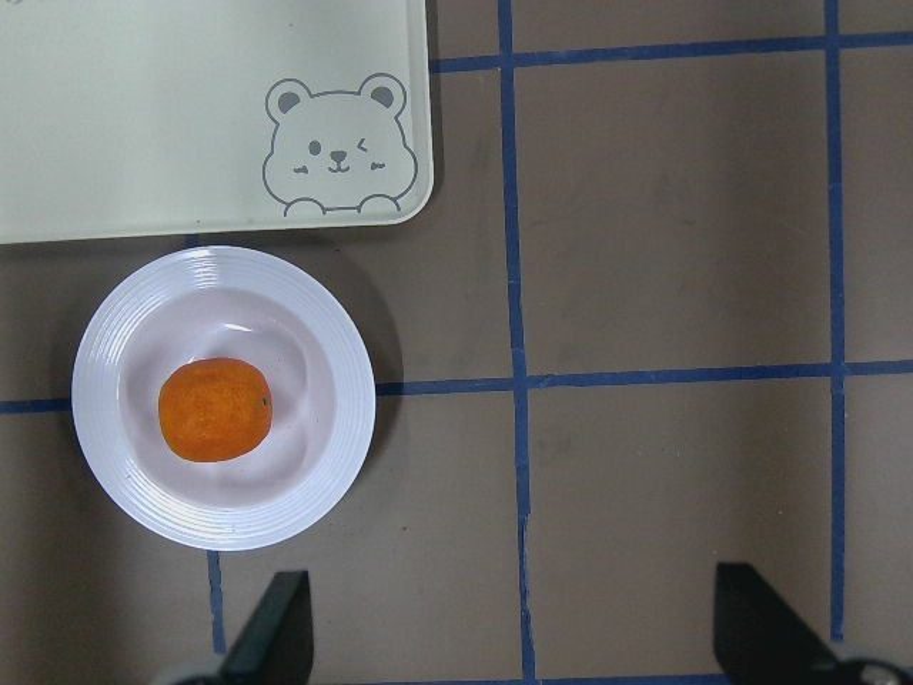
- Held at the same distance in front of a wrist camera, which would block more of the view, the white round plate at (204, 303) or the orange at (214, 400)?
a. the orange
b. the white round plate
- b
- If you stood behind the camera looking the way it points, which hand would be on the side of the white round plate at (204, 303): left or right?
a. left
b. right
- a
